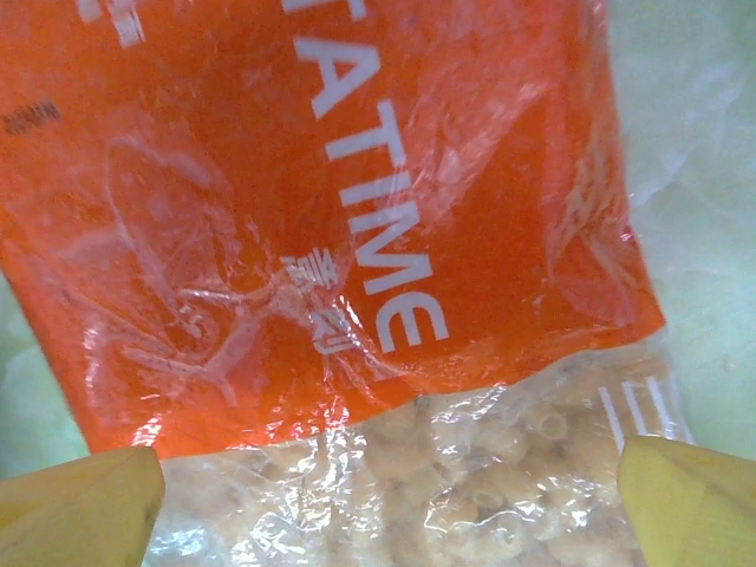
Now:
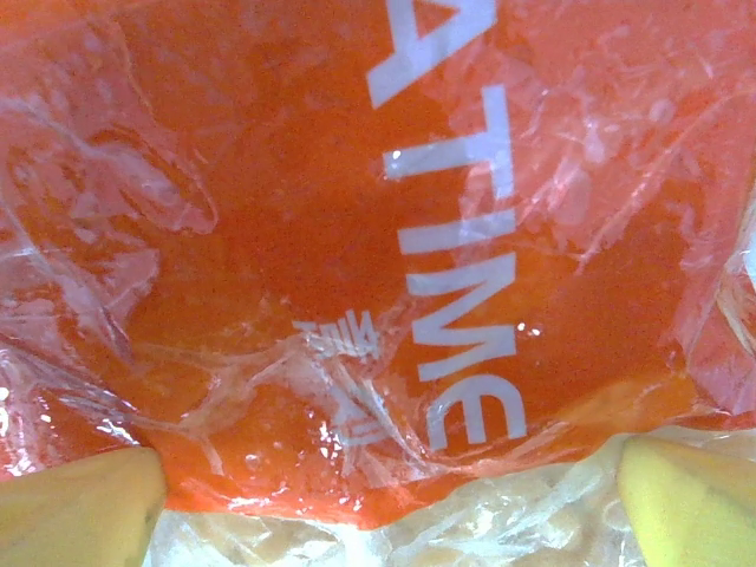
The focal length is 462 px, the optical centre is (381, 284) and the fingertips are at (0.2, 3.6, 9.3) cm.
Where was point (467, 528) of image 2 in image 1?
[434, 441]
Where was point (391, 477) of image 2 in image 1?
[359, 379]
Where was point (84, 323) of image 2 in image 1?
[149, 280]
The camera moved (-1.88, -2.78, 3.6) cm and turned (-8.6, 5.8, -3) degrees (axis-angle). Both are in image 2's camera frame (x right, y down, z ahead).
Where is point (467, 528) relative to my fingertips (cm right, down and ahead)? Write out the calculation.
Match in image 1: (434, 441)
Lens distortion: small
Corrected for the turn = (434, 441) rotated by (8.6, -5.8, 3) degrees = (380, 367)
Disparity in y = 367 - 528 = -161 px
Pixels from centre = 367 - 284 = 83 px
Depth = (focal length × move down - pixels from centre × move ahead) / disparity = (462 × (-2.78) - 83 × 3.6) / (-161) = (-1284.36 - 298.8) / (-161) = -1583.16 / (-161) = 9.8 cm
Right of the camera = (x - centre x) × depth / focal length = (467 - 381) × 9.8 / 462 = 1.8 cm
Down from the camera = (y - centre y) × depth / focal length = (528 - 284) × 9.8 / 462 = 5.2 cm
Offset = (right, down, depth) - fingertips = (1.8, 5.2, 9.8) - (0.2, 3.6, 9.3) = (1.6, 1.6, 0.5) cm
Would the fingertips close on that exact spot? maybe
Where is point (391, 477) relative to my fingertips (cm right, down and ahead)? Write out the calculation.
Match in image 1: (359, 379)
Lens distortion: small
Corrected for the turn = (359, 379) rotated by (8.6, -5.8, 3) degrees = (309, 306)
Disparity in y = 306 - 477 = -171 px
Pixels from centre = 306 - 284 = 22 px
Depth = (focal length × move down - pixels from centre × move ahead) / disparity = (462 × (-2.78) - 22 × 3.6) / (-171) = (-1284.36 - 79.2) / (-171) = -1363.56 / (-171) = 8.0 cm
Right of the camera = (x - centre x) × depth / focal length = (391 - 381) × 8.0 / 462 = 0.2 cm
Down from the camera = (y - centre y) × depth / focal length = (477 - 284) × 8.0 / 462 = 3.3 cm
Offset = (right, down, depth) - fingertips = (0.2, 3.3, 8.0) - (0.2, 3.6, 9.3) = (0.0, -0.3, -1.3) cm
Would the fingertips close on that exact spot? yes
